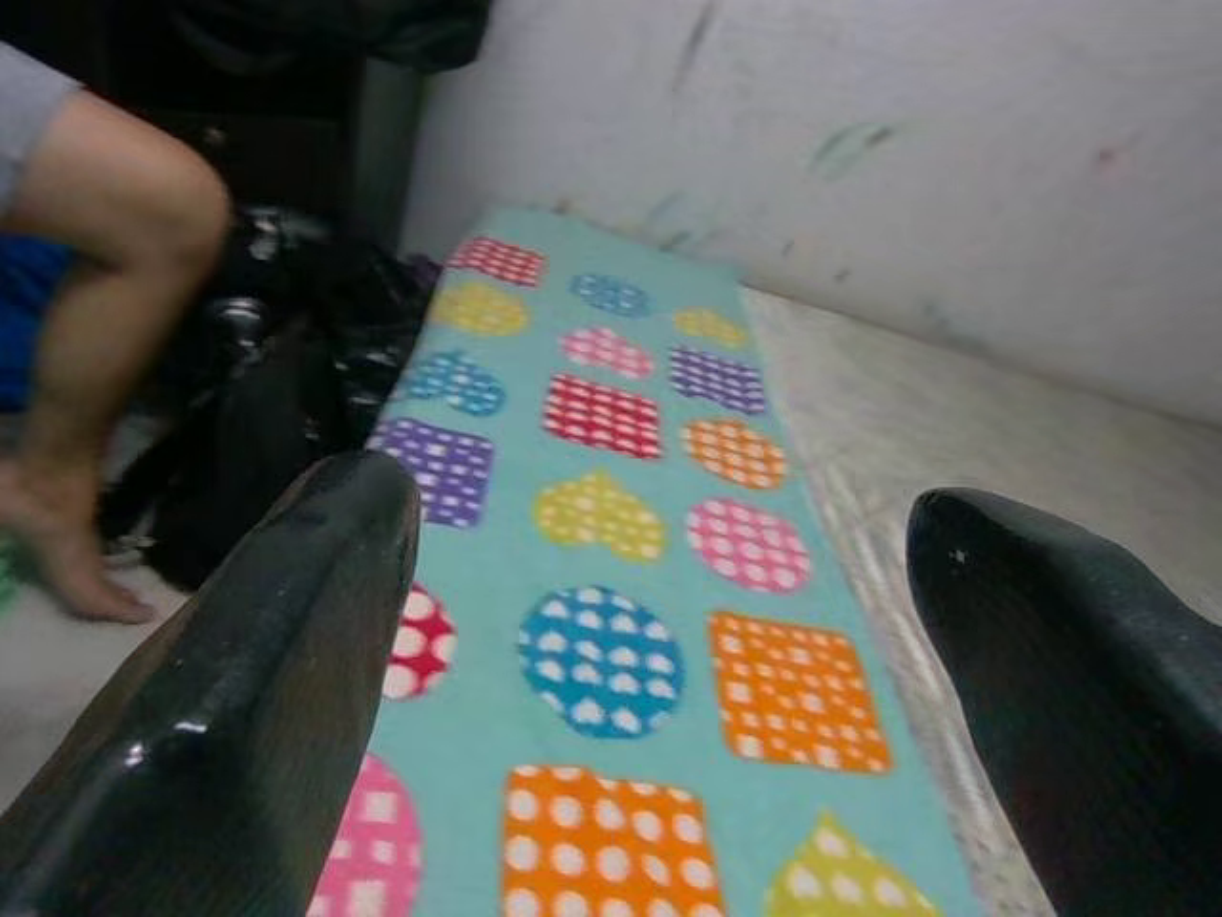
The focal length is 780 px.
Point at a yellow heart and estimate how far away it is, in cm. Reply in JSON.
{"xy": [587, 511], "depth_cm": 72.7}
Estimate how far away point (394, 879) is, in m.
0.41
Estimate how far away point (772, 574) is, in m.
0.74
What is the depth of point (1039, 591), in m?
0.07
